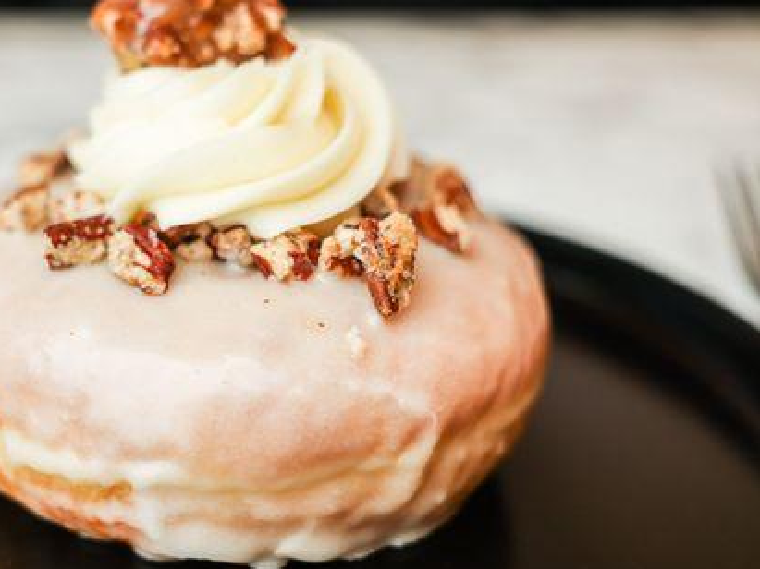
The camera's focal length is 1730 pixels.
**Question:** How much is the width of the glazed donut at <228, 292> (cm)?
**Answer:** 7.9 cm

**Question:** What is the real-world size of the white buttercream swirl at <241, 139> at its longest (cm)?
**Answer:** 4.9 cm

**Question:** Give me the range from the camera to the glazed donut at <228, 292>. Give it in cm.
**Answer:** 24.5 cm

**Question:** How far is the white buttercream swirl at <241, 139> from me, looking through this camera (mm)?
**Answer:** 253 mm

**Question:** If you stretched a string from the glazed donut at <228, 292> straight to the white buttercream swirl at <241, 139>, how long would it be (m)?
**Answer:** 0.024 m

